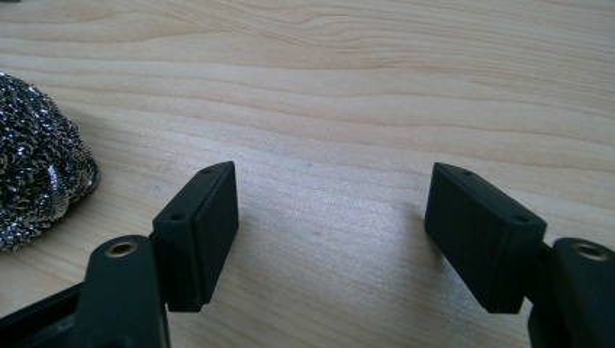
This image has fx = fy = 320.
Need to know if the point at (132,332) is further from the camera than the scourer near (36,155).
no

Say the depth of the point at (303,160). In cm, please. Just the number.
11.9

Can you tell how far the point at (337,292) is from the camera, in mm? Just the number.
96

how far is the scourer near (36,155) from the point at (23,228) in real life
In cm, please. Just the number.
2.2

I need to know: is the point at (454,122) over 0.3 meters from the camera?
no

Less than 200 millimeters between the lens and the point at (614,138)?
yes

